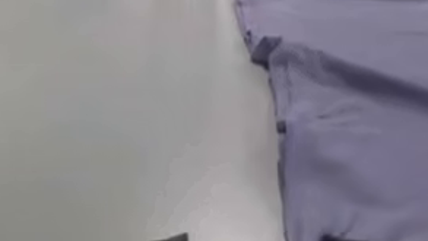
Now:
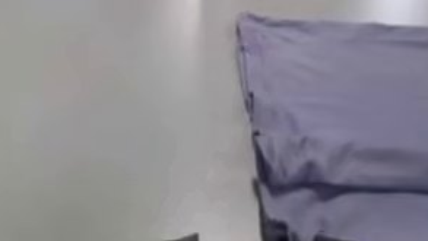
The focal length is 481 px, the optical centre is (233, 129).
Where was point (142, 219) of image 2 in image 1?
[61, 195]
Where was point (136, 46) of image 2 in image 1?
[85, 36]
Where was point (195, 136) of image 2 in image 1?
[126, 119]
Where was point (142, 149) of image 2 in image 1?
[72, 131]
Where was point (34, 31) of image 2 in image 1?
out of view
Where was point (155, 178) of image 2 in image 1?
[80, 158]
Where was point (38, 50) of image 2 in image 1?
out of view
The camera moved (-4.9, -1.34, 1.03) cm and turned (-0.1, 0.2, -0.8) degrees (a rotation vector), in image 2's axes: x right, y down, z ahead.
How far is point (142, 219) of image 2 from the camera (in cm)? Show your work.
Same point in image 1: (61, 195)
Lens distortion: small
Without the rotation = (61, 195) rotated by (0.1, -0.2, 0.8) degrees = (58, 192)
Disparity in x = 58 - 142 = -84 px
Pixels from centre = 58 - 233 = -175 px
Depth = (focal length * move right - pixels from centre * move ahead) / disparity = (481 * (-4.9) - (-175) * 1.03) / (-84) = (-2356.9 - (-180.25)) / (-84) = -2176.65 / (-84) = 25.9 cm
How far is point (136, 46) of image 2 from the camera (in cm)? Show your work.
Same point in image 1: (85, 36)
Lens distortion: small
Without the rotation = (85, 36) rotated by (0.1, -0.2, 0.8) degrees = (84, 33)
Disparity in x = 84 - 136 = -52 px
Pixels from centre = 84 - 233 = -149 px
Depth = (focal length * move right - pixels from centre * move ahead) / disparity = (481 * (-4.9) - (-149) * 1.03) / (-52) = (-2356.9 - (-153.47)) / (-52) = -2203.43 / (-52) = 42.4 cm
